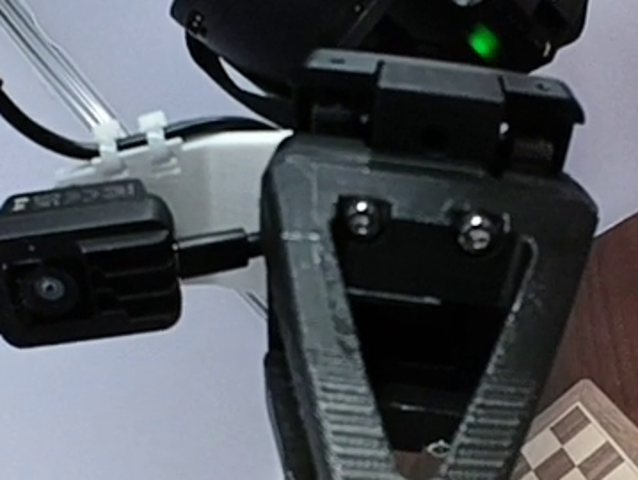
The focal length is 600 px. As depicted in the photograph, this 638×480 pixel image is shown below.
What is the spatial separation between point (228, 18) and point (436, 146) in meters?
0.100

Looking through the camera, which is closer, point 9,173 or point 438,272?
point 438,272

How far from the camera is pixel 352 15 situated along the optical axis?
7.24 inches

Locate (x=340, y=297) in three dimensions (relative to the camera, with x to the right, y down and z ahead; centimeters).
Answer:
(0.3, 0.9, 9.5)

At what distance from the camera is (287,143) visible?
11.8 cm

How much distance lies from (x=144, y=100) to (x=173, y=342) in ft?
1.215

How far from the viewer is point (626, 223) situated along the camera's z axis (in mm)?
659

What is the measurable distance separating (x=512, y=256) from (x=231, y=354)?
0.817m

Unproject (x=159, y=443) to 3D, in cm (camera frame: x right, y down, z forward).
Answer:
(-20.6, 25.9, 71.8)

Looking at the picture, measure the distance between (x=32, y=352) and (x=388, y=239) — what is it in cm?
67.3

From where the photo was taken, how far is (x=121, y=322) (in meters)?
0.143

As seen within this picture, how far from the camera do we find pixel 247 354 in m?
0.911

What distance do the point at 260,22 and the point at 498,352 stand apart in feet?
0.446

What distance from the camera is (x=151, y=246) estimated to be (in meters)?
0.131

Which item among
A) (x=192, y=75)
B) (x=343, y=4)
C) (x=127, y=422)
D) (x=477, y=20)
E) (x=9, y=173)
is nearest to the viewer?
(x=343, y=4)

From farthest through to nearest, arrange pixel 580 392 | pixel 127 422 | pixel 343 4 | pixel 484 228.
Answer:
1. pixel 127 422
2. pixel 580 392
3. pixel 343 4
4. pixel 484 228

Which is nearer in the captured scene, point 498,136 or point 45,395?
point 498,136

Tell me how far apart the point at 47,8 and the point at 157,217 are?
91.2cm

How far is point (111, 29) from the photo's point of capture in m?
0.842

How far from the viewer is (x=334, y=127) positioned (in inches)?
4.85

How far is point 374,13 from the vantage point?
18.5cm

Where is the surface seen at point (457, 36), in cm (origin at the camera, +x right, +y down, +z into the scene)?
(5.2, -7.7, 21.2)

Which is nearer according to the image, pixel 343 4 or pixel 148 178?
pixel 148 178
